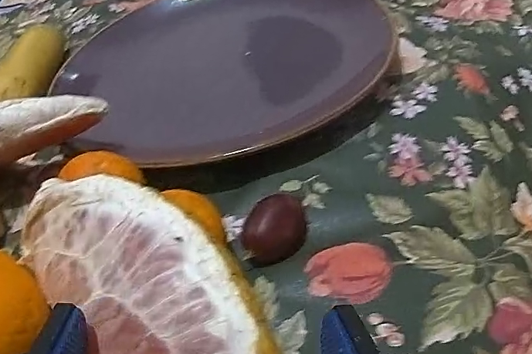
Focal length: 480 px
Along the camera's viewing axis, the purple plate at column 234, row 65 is 0.26m out.
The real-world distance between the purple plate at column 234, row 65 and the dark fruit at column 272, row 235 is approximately 0.14m.
